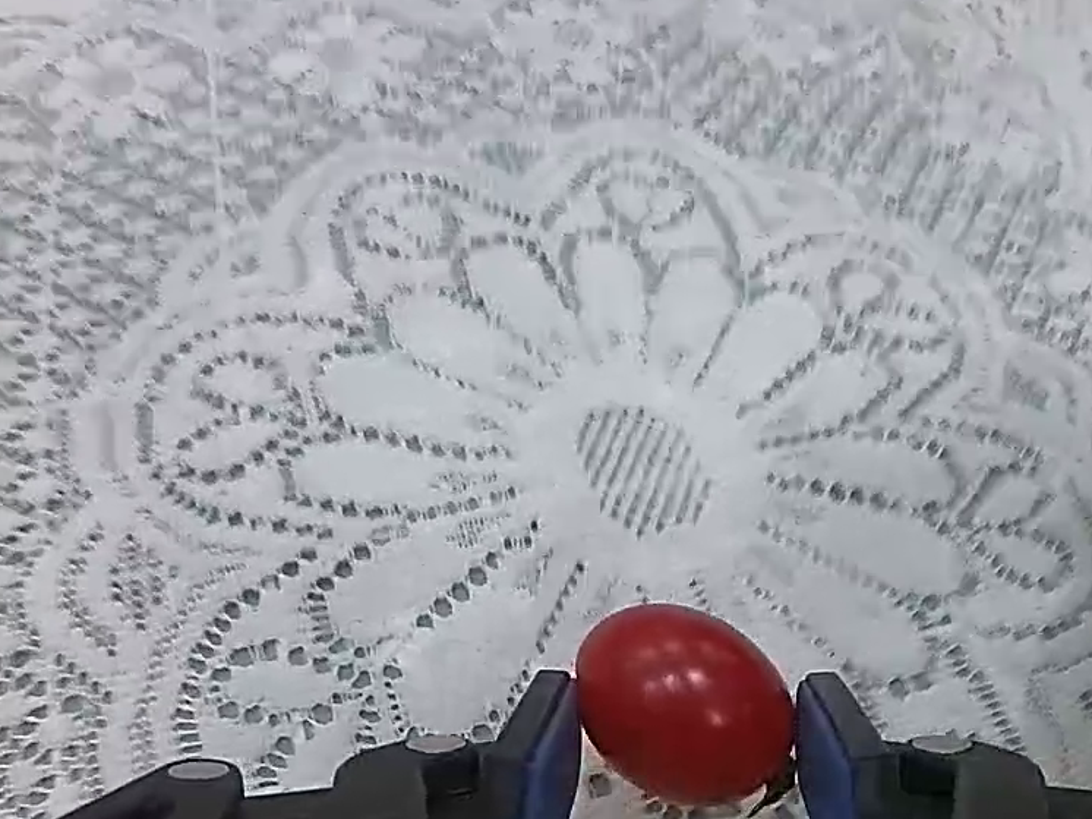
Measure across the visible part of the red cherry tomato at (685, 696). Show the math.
True span ≈ 2.8 cm
Edge pixels: (685, 608), (685, 805)
Span in pixels = 805 - 608 = 197 px
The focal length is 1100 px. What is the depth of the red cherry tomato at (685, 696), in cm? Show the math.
Depth = focal length · true span / span in pixels = 1100 · 2.8 / 197 = 15.6 cm
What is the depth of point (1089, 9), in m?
0.479
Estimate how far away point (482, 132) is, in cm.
30.7
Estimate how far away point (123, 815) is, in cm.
8.4
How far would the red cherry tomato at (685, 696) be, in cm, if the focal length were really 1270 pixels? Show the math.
Depth = focal length · true span / span in pixels = 1270 · 2.8 / 197 = 18.1 cm
